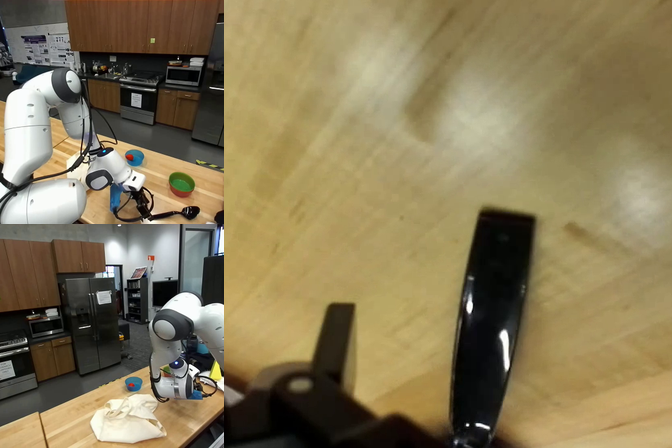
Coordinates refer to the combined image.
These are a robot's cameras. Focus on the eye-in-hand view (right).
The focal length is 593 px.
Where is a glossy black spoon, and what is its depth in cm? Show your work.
Position in the image: (492, 323)
Edge pixels: (457, 327), (518, 337)
Apparent span = √((518 - 457)² + (337 - 327)²) = 62 px
Physical span ≈ 2.1 cm
Distance from the camera = focal length · physical span / apparent span = 593 · 2.1 / 62 = 20.1 cm
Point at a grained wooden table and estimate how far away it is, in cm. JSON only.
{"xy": [259, 112], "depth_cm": 16.3}
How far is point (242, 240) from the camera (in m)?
0.21
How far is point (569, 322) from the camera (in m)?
0.20
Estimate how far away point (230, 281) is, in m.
0.24
